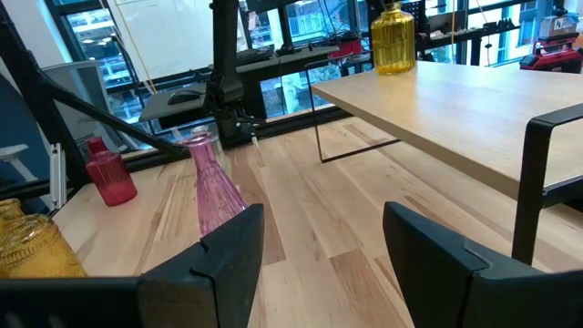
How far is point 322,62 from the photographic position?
116.9 cm

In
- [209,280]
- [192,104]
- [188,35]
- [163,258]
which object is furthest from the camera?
[188,35]

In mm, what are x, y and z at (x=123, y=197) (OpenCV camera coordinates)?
(-331, 64, 558)

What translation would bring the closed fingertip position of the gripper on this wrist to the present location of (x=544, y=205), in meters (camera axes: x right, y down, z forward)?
(0.107, 0.001, 0.030)

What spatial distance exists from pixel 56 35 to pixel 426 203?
3791 mm

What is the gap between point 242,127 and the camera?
762 mm

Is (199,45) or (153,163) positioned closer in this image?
(153,163)

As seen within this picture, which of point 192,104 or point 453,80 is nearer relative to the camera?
point 453,80

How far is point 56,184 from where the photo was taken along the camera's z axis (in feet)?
2.019

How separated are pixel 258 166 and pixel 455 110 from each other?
1.348 ft

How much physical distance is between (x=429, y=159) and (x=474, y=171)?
0.339 metres

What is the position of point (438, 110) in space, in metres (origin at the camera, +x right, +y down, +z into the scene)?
(0.127, -0.048, 0.264)

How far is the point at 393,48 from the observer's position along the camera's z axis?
1.434 feet

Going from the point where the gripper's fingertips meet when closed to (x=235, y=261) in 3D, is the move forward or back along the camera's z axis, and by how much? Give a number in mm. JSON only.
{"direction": "back", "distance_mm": 38}

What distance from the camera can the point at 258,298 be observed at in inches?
11.76

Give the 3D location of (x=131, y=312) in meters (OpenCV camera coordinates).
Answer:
(-0.021, 0.018, 0.036)

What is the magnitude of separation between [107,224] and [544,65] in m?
4.328

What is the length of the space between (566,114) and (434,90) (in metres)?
0.208

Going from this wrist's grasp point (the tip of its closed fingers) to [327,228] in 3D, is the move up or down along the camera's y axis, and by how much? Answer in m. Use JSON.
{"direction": "down", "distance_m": 0.064}

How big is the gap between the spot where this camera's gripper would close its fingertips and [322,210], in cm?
31.4

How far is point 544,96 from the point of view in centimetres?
25.1

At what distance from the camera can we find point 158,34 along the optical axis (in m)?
2.894

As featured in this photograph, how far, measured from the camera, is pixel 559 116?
12.9 cm

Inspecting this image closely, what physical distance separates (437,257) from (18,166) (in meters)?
2.082

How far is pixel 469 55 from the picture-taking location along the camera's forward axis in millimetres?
2929

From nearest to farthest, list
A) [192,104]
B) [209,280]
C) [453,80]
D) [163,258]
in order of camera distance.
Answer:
[209,280]
[453,80]
[163,258]
[192,104]

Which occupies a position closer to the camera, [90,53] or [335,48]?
[335,48]
